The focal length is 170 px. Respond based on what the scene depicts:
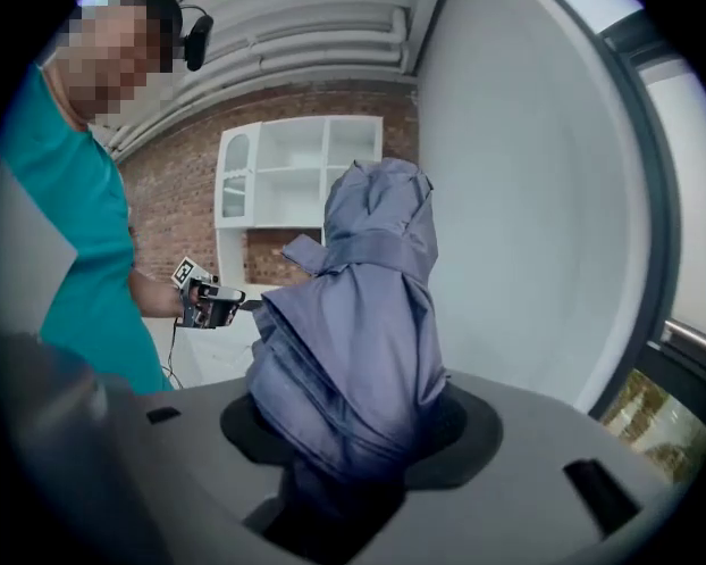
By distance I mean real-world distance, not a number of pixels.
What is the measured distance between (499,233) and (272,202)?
121.5 cm

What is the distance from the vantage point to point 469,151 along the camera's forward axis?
0.450 m

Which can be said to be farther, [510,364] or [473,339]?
[473,339]

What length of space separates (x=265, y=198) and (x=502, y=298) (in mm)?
1232

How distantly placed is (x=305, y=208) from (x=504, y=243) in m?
1.067

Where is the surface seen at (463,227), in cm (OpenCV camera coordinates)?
(40.6, -20.2, 54.7)

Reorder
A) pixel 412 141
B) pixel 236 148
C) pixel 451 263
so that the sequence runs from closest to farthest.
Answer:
pixel 451 263
pixel 236 148
pixel 412 141

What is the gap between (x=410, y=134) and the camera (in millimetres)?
983

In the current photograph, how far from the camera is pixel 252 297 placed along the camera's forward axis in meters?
1.172

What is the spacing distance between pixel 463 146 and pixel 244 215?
1118 millimetres

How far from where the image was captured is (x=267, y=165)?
2.914 feet

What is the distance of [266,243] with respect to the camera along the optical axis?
47.23 inches

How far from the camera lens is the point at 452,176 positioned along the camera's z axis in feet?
1.960

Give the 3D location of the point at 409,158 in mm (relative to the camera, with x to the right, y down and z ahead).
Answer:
(393, -883, 1027)

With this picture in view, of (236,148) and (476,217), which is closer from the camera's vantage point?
(476,217)

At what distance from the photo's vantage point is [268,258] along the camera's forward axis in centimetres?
122.8

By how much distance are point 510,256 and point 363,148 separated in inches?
42.36

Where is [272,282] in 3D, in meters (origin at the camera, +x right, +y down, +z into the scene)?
(-0.625, 0.000, 1.275)

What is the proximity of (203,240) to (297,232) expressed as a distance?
92.2cm

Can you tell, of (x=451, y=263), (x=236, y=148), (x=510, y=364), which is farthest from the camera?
(x=236, y=148)

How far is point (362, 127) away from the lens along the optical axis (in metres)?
0.780

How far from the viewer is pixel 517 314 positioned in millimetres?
302
